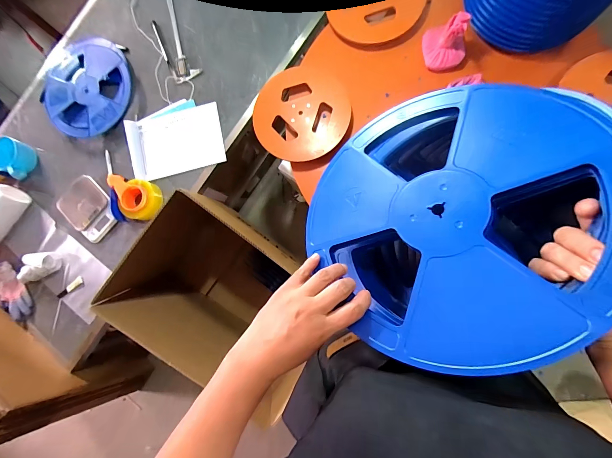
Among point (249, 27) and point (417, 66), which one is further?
point (249, 27)

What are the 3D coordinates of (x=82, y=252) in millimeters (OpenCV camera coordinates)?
(-725, 78, 945)

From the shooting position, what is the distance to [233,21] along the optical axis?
3.099 feet

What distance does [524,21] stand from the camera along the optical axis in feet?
2.278

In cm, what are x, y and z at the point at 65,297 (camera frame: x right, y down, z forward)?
(-77.6, 22.0, 93.9)

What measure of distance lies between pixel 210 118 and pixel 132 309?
0.633 m

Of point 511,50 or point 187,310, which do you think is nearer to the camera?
point 511,50

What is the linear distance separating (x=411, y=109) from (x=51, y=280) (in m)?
1.148

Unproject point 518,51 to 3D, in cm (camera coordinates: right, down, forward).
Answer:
(57.5, -48.0, 78.4)

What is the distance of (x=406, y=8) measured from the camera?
0.785m

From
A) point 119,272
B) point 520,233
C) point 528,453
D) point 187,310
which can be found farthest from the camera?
point 187,310

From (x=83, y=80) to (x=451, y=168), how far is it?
1165mm

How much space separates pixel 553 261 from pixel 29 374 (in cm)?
119.0

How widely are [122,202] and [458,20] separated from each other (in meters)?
1.023

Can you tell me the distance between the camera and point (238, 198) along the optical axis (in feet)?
4.138

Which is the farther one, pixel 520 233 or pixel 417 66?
pixel 417 66

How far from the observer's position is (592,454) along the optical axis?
184 mm

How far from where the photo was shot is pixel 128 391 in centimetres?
127.7

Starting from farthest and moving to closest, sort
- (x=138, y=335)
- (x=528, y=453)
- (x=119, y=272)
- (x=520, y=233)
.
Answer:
(x=138, y=335)
(x=119, y=272)
(x=520, y=233)
(x=528, y=453)

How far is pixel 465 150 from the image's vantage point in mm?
332

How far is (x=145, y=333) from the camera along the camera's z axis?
3.119 ft

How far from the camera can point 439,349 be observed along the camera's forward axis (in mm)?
281

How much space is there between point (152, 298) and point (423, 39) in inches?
44.29
